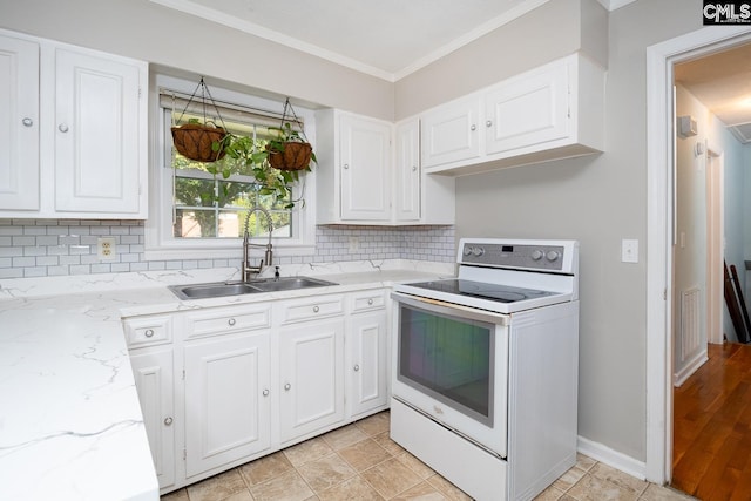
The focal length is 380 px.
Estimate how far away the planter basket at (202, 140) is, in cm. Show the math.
Edges: (171, 135), (226, 135)
Physical span ≈ 30.4 cm
Apparent span = 226 - 171 = 55 px
Depth = focal length · physical span / apparent span = 380 · 30.4 / 55 = 210.0 cm
